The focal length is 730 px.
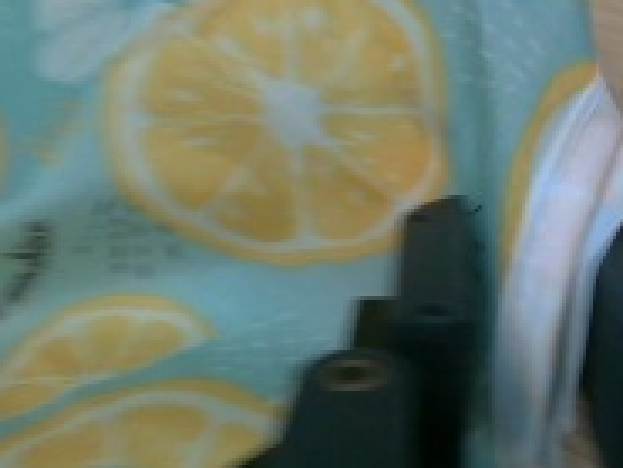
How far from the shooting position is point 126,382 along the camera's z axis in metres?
0.13

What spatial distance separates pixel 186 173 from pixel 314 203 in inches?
1.07

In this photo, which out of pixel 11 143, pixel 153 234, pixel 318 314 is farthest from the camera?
pixel 11 143

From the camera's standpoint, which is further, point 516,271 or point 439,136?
point 439,136

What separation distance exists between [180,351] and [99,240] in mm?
30

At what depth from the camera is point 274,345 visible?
0.12m

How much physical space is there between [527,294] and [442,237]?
13 mm

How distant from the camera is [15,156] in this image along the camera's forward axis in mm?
164

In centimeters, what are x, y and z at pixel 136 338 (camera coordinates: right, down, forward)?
(-2.9, 1.8, 13.3)

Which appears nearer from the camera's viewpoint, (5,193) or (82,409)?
(82,409)

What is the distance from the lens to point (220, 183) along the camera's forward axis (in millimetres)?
145

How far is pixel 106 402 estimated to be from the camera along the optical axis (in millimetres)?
126

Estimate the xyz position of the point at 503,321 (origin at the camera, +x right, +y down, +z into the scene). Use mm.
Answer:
(23, 11, 86)

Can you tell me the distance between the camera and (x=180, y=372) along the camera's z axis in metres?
0.13

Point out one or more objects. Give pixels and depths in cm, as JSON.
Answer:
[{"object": "lemon-print garment", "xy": [250, 146], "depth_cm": 14.8}]

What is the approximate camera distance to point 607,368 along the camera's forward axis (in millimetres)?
76

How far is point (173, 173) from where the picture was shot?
0.15 m

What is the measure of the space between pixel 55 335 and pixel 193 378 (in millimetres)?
29
